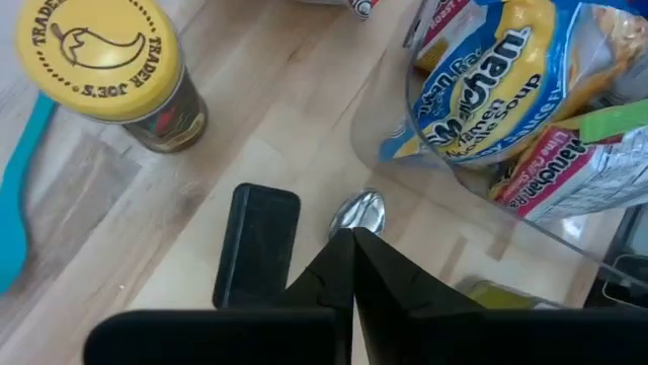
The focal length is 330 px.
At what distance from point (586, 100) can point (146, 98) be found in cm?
21.8

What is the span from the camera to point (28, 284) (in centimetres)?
19.2

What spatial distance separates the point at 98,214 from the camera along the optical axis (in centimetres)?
20.2

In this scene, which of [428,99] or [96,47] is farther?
[428,99]

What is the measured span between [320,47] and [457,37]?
0.337 ft

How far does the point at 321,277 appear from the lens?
2.76 inches

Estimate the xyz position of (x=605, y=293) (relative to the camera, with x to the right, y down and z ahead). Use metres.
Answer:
(0.245, 0.094, 0.284)

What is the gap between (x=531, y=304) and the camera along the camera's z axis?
0.197 meters

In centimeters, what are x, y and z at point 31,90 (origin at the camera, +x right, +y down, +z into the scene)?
(-17.8, -5.7, 19.6)

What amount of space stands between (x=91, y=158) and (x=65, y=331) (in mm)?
105

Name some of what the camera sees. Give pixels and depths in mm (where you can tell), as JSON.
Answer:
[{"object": "metal spoon", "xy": [361, 212], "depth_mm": 221}, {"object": "yellow-lidded spice jar", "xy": [106, 56], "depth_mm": 109}, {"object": "small dark box", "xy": [257, 243], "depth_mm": 145}, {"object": "blue spatula", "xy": [9, 229]}]

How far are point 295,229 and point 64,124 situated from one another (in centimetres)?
16.5

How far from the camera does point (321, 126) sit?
24.0 centimetres

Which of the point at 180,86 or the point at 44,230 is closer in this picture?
the point at 180,86

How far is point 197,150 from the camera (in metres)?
0.218

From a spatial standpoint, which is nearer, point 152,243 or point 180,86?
point 180,86

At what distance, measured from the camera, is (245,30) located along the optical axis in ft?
0.752

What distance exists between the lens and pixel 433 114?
0.663 feet
